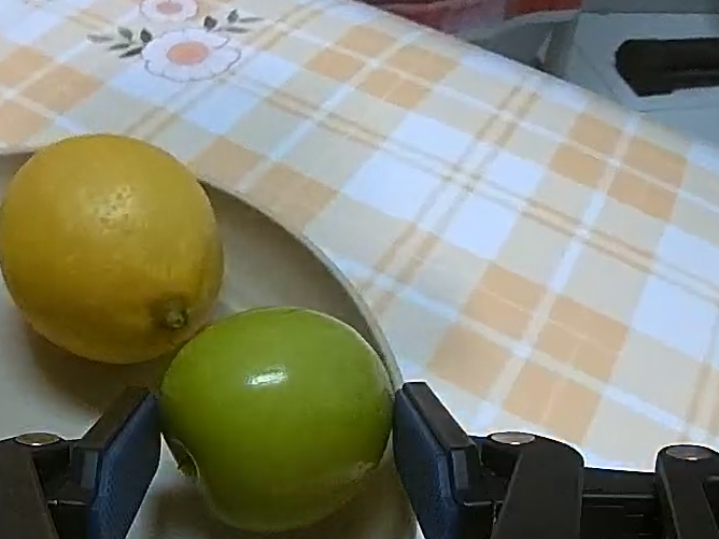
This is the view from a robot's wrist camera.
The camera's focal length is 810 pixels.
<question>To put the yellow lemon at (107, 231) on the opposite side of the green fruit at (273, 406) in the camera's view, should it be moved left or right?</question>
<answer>right</answer>
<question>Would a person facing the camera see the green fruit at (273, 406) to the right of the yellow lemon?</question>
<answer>no</answer>
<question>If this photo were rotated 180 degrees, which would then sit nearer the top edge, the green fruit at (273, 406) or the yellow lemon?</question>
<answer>the green fruit</answer>
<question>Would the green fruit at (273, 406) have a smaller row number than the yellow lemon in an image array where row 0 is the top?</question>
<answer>no</answer>
